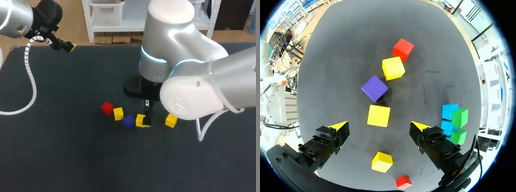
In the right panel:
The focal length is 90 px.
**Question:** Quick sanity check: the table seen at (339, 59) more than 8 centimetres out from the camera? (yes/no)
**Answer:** yes

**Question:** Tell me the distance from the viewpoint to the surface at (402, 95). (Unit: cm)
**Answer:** 15.4 centimetres

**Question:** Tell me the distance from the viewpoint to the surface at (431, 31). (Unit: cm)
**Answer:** 17.5 centimetres

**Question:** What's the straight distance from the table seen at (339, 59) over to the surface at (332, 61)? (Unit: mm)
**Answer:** 21 millimetres

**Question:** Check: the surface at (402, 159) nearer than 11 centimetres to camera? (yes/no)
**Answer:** no

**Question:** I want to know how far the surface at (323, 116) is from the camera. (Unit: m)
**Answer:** 0.146 metres

